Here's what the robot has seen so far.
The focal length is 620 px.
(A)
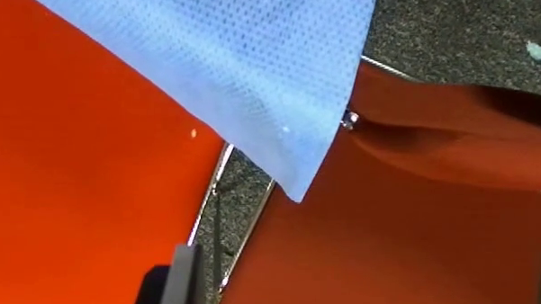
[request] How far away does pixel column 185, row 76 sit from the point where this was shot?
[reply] 31.3 centimetres
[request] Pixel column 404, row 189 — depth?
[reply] 67.8 centimetres
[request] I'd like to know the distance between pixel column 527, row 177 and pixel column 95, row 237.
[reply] 50.3 centimetres
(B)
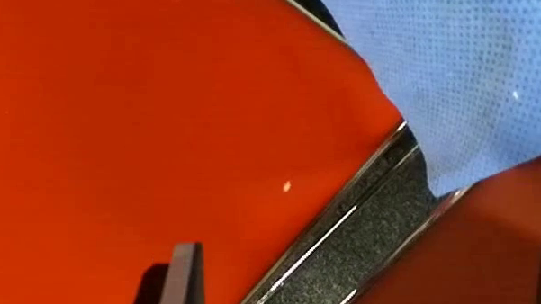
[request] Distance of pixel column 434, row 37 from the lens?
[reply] 25.3 centimetres
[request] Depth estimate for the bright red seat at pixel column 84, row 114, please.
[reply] 51.6 centimetres
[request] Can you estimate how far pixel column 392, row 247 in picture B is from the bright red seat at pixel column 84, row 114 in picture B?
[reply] 56.0 centimetres
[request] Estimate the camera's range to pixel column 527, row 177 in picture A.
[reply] 30.5 centimetres
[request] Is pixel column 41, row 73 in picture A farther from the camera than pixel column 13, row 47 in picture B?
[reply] yes
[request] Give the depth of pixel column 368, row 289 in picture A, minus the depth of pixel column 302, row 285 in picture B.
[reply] -23.4 centimetres
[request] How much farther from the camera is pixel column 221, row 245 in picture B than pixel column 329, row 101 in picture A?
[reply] 20.6 centimetres
